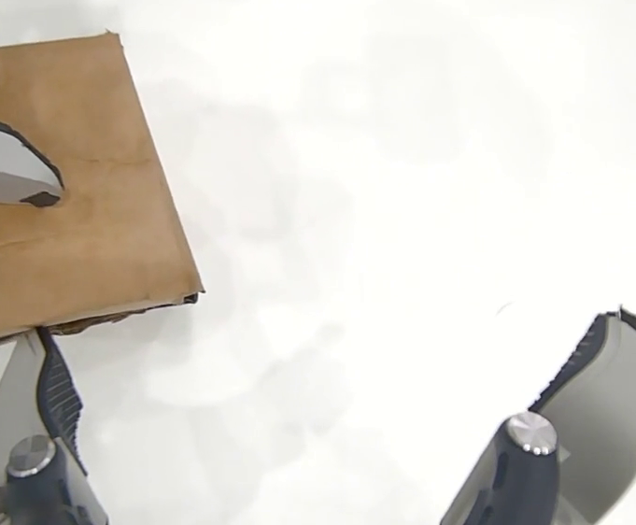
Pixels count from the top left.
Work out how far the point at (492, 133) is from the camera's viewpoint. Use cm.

27.9 centimeters

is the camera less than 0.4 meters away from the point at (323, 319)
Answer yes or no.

yes

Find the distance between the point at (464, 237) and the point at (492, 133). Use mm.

66 millimeters

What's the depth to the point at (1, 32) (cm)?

18.7 centimeters

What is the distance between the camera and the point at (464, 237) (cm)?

27.1 centimeters

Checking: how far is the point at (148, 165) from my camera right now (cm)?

11.7 centimeters

